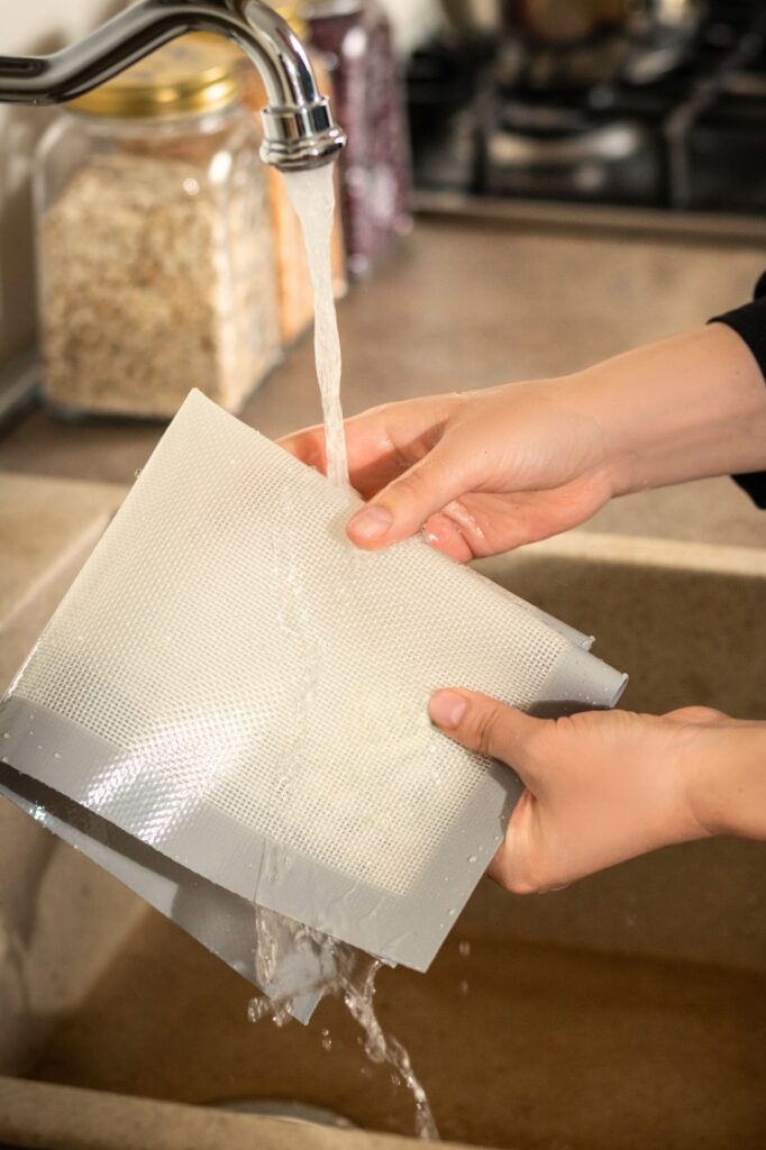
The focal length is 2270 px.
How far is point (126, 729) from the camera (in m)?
0.98
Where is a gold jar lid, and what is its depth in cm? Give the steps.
Pixel: (171, 83)
Opposite edges: (72, 110), (242, 57)
Span in pixels = √((242 - 72)² + (110 - 57)²) = 178 px
True span ≈ 10.0 cm
Distance = focal length · true span / span in pixels = 2270 · 10.0 / 178 = 127.5 cm
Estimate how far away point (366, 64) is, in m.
1.51
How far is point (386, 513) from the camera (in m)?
0.99
